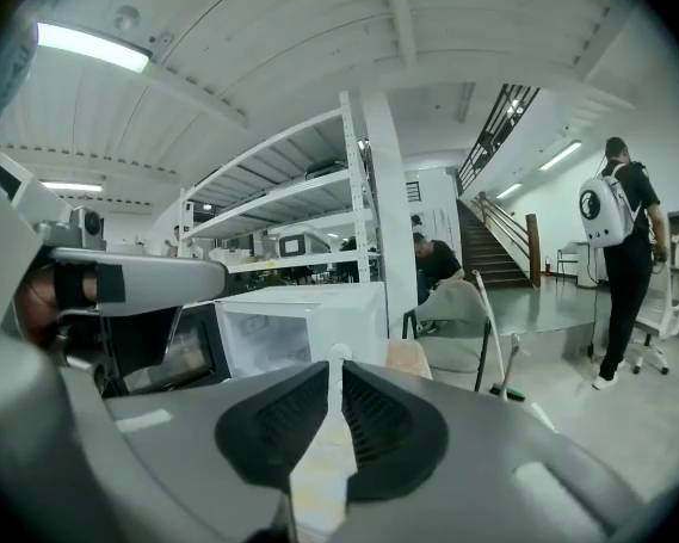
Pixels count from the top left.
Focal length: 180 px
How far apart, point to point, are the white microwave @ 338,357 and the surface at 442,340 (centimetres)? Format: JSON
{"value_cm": 100.0}
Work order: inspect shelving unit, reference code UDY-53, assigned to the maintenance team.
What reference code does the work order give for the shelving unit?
The reference code given is UDY-53.
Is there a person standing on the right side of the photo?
Yes, there is.
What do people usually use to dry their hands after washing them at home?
A towel
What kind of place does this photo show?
It shows a workshop-like indoor space with metal shelving and a staircase.
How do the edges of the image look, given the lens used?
Curved and dark at the corners, like a fisheye view
